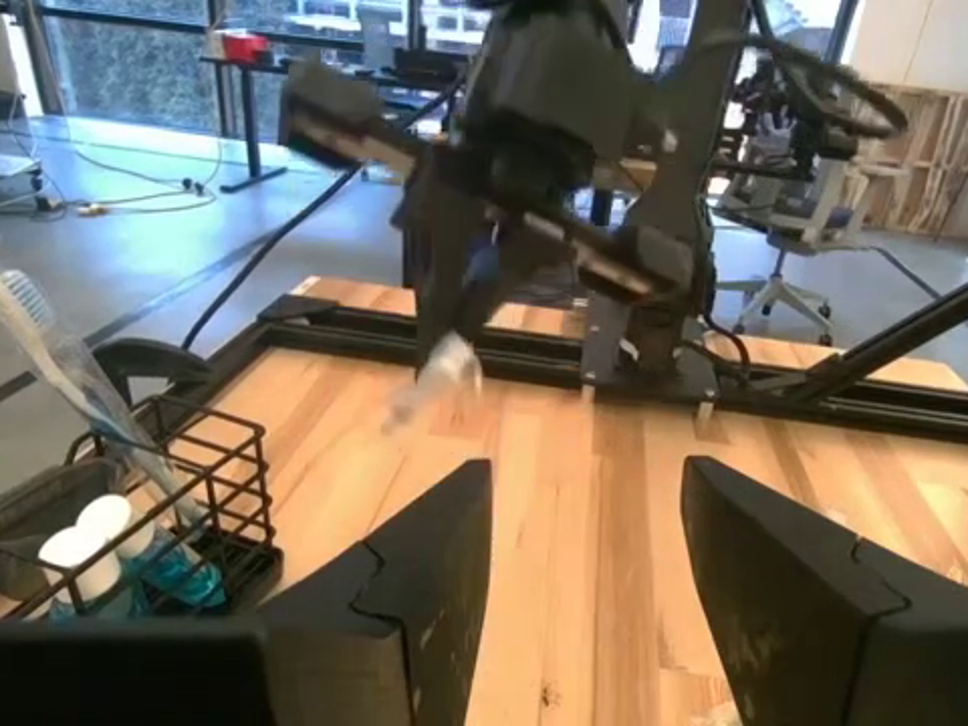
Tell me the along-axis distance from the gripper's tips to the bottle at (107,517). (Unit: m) About 0.136 m along the axis.
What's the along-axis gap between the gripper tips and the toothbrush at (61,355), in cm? 16.9 cm from the fingertips.
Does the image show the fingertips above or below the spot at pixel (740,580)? The fingertips appear above the spot at pixel (740,580) in the image.
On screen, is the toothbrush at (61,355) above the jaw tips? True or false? True.
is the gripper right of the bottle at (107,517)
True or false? true
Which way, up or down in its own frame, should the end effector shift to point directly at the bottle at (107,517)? In the gripper's frame, the vertical direction toward the bottle at (107,517) is down.
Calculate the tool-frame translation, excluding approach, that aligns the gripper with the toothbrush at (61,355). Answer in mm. You'd move 217 mm to the left and 35 mm down.
